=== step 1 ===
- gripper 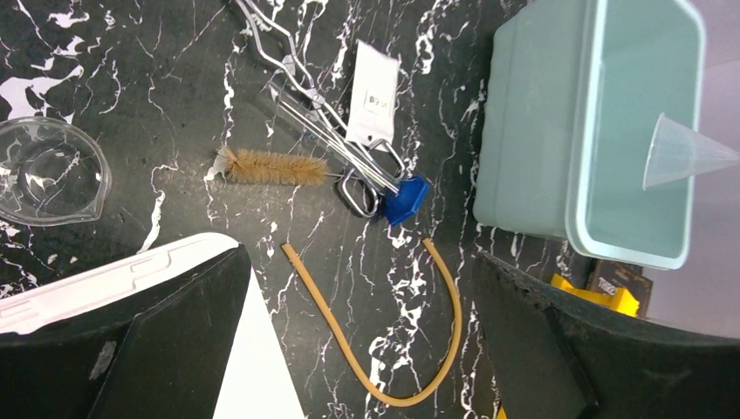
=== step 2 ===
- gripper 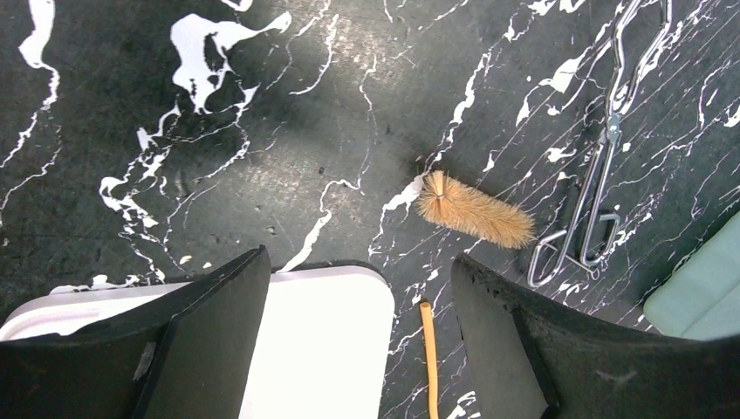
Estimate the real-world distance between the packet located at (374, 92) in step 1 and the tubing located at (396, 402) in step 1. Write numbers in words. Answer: thirty-two centimetres
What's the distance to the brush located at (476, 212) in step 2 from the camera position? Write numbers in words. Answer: twenty-one centimetres
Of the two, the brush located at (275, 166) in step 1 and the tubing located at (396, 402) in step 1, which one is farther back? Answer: the tubing
